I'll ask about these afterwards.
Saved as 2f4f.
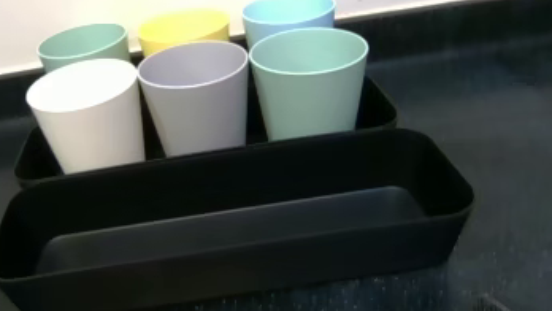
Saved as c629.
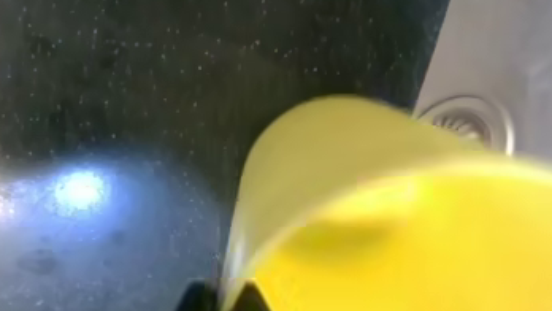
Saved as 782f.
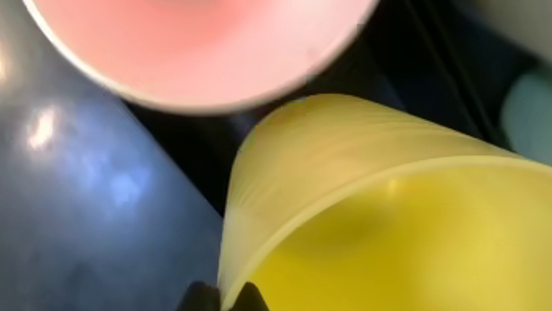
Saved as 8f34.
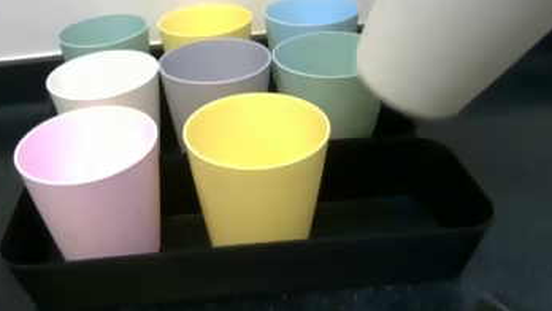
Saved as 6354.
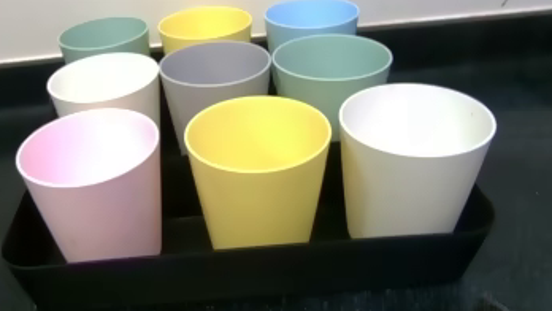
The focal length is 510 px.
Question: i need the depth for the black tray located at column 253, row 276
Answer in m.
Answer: Along the camera's viewing axis, the black tray located at column 253, row 276 is 0.32 m out.

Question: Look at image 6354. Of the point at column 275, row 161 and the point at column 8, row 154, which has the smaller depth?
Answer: Looking at the point at column 275, row 161 and the point at column 8, row 154, what sits nearer the lens is the point at column 275, row 161.

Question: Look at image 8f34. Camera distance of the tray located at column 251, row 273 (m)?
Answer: The tray located at column 251, row 273 sits 0.32 m from the camera.

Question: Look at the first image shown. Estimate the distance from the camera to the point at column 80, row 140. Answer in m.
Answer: The point at column 80, row 140 appears at a camera distance of 0.37 m.

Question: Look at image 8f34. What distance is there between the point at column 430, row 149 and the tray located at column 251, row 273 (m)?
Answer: distance from the point at column 430, row 149 to the tray located at column 251, row 273 is roughly 0.17 m

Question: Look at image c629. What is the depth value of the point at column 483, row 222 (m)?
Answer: The range from the camera to the point at column 483, row 222 is 0.15 m.

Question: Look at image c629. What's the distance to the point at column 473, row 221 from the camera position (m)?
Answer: The range from the camera to the point at column 473, row 221 is 0.15 m.

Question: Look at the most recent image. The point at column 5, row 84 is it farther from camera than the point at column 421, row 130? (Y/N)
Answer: Y.

